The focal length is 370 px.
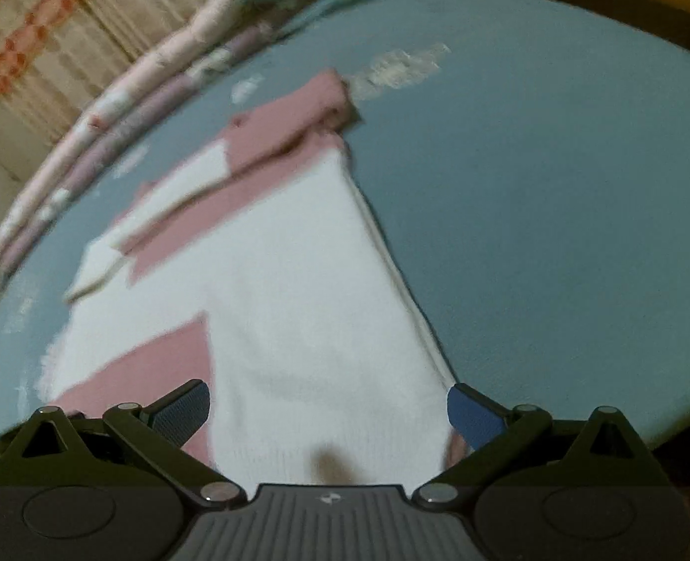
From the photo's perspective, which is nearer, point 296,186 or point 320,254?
point 320,254

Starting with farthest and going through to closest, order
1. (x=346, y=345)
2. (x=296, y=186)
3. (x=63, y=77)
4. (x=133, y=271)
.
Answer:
(x=63, y=77) > (x=133, y=271) > (x=296, y=186) > (x=346, y=345)

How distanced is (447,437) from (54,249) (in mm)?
1033

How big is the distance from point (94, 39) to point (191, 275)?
2.496 meters

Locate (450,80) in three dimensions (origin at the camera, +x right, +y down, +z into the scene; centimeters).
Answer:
(10.6, -20.0, 32.2)

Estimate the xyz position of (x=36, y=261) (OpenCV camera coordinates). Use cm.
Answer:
(-96.1, -7.4, 86.1)

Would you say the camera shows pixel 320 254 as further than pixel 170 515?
Yes

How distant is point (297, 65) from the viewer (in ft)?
1.921

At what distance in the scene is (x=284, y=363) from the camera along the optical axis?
209 mm

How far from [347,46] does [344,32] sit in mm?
125

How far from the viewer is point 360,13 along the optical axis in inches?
26.75

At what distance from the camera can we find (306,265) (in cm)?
24.5

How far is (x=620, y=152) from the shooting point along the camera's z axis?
0.599 feet

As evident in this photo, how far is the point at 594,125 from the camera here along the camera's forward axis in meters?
0.205

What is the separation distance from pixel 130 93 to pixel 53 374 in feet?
2.973

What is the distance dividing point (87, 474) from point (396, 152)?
0.935 feet

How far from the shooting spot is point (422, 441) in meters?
0.144

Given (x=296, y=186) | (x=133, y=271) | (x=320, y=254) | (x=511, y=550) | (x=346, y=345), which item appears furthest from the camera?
(x=133, y=271)

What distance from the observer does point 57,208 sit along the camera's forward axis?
1.017m

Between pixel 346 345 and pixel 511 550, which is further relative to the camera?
pixel 346 345

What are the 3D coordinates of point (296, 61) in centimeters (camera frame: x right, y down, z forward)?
(-8.8, -41.4, 60.9)

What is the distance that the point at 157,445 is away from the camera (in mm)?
66

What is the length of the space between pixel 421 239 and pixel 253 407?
13.9cm
